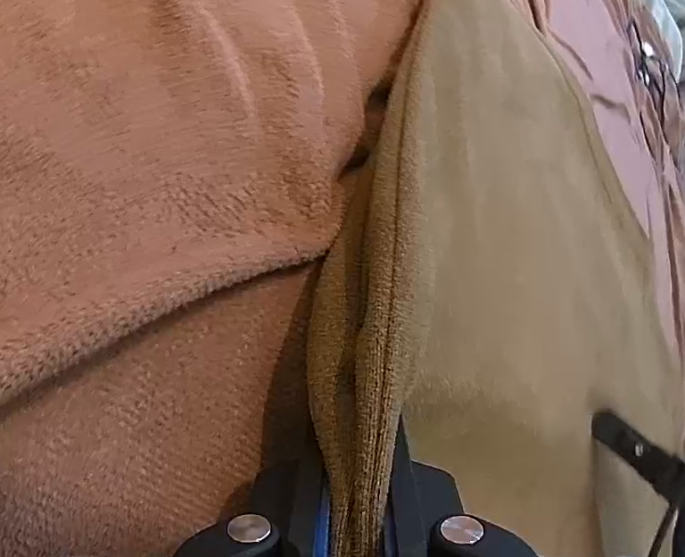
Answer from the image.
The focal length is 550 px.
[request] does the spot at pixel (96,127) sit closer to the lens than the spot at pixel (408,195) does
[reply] Yes
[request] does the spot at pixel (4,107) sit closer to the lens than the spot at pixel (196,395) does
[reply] Yes
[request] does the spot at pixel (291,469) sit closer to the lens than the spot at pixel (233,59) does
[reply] Yes
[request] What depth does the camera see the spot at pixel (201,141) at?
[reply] 11.8 centimeters from the camera.
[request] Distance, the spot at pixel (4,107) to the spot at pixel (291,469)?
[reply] Close to 8.7 centimeters.
